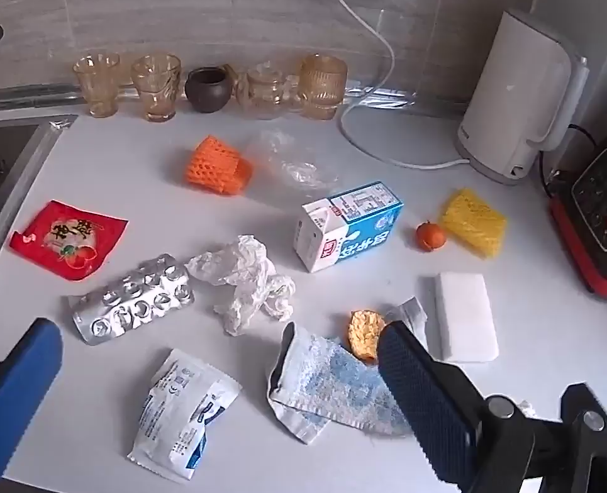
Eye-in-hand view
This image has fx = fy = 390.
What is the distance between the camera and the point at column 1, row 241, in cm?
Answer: 35.0 centimeters.
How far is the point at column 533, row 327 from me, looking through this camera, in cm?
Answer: The depth is 40.1 centimeters.
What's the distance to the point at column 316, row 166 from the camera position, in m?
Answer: About 0.464 meters.
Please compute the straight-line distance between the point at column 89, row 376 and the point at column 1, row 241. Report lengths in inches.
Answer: Around 8.4 inches.
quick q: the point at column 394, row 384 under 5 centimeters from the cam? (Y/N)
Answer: N.
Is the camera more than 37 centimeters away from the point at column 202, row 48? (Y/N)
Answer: Y.
